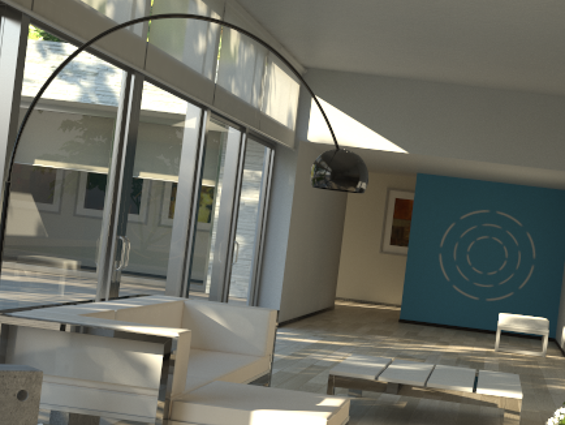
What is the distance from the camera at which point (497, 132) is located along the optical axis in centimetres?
1317

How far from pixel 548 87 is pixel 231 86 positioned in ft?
13.3

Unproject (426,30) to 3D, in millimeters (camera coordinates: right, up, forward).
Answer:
(1277, 1614, 10240)

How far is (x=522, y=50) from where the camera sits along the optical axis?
414 inches

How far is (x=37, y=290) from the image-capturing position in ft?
22.2

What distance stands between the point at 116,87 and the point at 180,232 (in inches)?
82.7

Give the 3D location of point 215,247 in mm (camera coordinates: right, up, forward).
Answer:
(-626, -330, 11110)

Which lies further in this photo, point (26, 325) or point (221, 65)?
point (221, 65)

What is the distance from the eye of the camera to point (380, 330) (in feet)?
48.8

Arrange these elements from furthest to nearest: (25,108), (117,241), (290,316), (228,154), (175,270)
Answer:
(290,316), (228,154), (175,270), (117,241), (25,108)

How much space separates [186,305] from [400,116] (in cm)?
681

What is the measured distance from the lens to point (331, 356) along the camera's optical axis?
11.0 meters

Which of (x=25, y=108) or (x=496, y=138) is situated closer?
(x=25, y=108)

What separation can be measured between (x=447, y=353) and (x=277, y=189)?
9.18 feet

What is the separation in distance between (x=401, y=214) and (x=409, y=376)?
43.7ft

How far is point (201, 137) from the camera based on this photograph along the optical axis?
384 inches

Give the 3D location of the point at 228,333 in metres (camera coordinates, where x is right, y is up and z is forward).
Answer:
(-0.32, -0.73, 7.02)

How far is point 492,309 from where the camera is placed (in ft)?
54.1

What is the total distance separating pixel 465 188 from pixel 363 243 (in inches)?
172

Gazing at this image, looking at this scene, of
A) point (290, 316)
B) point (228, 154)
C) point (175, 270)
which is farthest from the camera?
point (290, 316)

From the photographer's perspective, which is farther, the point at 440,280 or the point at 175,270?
the point at 440,280

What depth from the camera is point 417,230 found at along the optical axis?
16.7 meters

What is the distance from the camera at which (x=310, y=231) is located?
15.1 meters
